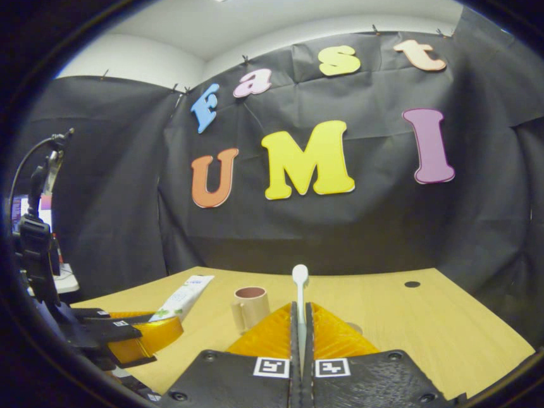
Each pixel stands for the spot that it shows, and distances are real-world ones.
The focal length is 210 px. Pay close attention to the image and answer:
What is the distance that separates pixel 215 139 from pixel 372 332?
107.3cm

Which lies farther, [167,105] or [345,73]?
[167,105]

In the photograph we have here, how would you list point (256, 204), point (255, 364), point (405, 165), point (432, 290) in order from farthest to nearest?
point (256, 204)
point (405, 165)
point (432, 290)
point (255, 364)

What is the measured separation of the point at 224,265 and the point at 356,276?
59.1 cm

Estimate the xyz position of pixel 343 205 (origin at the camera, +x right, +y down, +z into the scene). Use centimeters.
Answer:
(25.0, 0.1, 69.9)

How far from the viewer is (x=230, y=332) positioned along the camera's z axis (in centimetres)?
40.0

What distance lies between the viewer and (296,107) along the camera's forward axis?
80.9 centimetres

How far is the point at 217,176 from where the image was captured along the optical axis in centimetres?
95.6

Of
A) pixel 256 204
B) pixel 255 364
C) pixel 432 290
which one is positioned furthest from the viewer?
pixel 256 204

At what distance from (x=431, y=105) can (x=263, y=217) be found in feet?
2.785

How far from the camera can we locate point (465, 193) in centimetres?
49.5

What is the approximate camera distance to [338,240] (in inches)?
27.89

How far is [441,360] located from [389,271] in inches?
19.86

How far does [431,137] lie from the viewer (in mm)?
551

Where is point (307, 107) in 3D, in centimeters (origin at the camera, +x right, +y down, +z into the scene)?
(13.0, -46.5, 78.3)

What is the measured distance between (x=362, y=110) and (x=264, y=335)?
83.9 cm

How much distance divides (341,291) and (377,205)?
0.350 meters

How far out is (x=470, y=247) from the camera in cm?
47.7

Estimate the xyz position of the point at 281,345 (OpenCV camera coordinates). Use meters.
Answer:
(0.002, 0.078, 0.080)

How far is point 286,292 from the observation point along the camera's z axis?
621mm

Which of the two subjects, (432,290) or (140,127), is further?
(140,127)

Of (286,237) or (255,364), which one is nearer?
(255,364)

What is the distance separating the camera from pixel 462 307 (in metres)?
0.288
